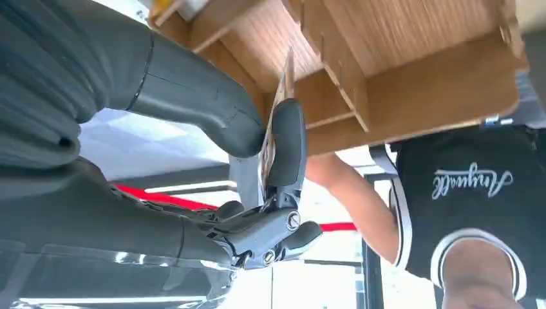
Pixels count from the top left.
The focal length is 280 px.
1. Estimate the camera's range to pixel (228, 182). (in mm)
3764 millimeters
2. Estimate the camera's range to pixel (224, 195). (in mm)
3803 millimeters
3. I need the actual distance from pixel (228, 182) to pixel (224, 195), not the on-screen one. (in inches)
7.7 inches
